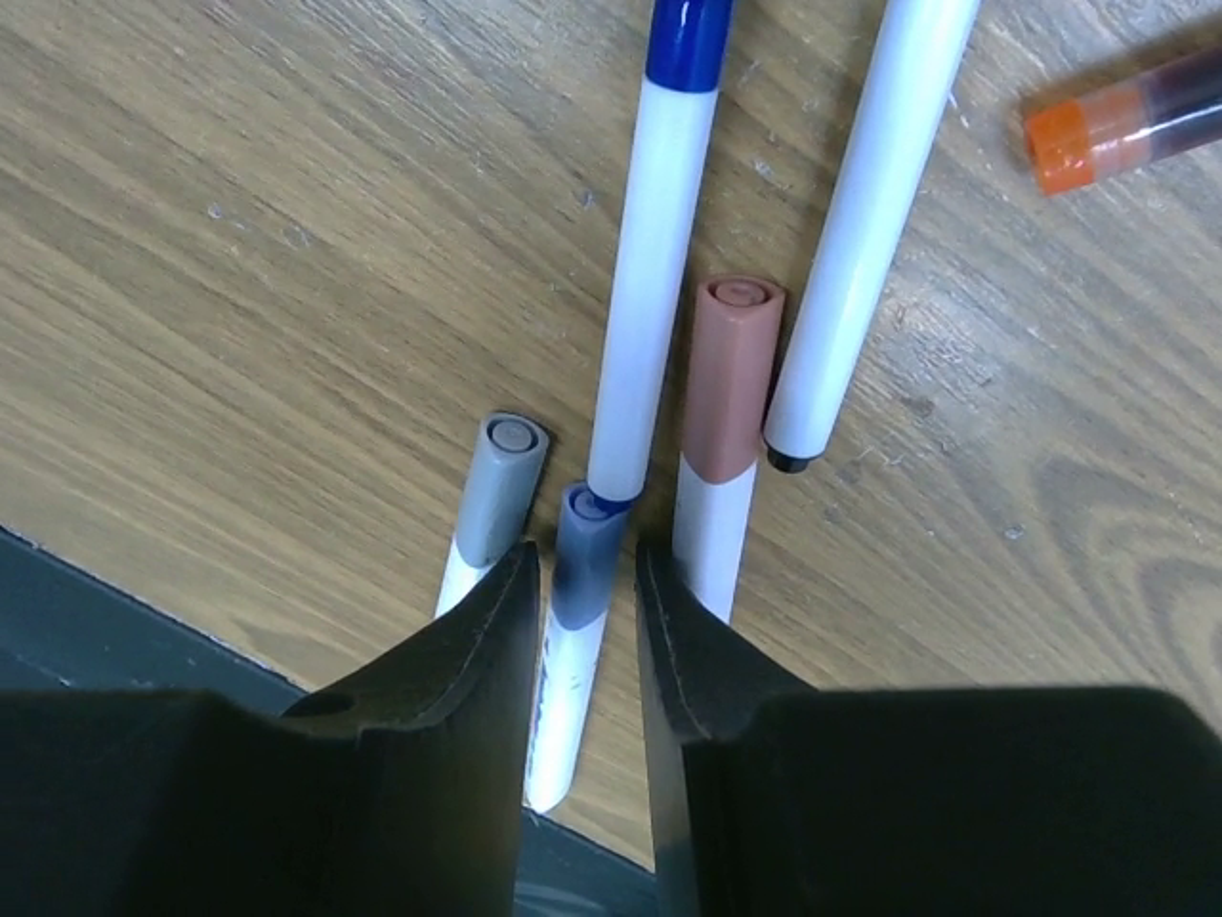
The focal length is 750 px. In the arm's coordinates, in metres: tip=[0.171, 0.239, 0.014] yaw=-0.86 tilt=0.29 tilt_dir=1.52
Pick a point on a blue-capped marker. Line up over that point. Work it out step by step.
Blue-capped marker: pixel (690, 29)
Where the gripper would land: (585, 561)
Gap right in the picture ≈ 0.017 m
Gap up in the picture ≈ 0.095 m
Picture right, in the arm's axes = (cos(yaw), sin(yaw)) = (cos(-0.86), sin(-0.86)) = (0.652, -0.758)
Picture up, in the arm's axes = (-sin(yaw), cos(yaw)) = (0.758, 0.652)
Move = gap right × picture right + gap up × picture up = 0.017 × (0.652, -0.758) + 0.095 × (0.758, 0.652) = (0.083, 0.049) m
Goal = tip + move = (0.171, 0.239) + (0.083, 0.049) = (0.254, 0.288) m
Length of the move = √(0.083² + 0.049²) = 0.096 m
Lined up before the move (within 0.02 m)? 0.096 ≥ 0.02, so no
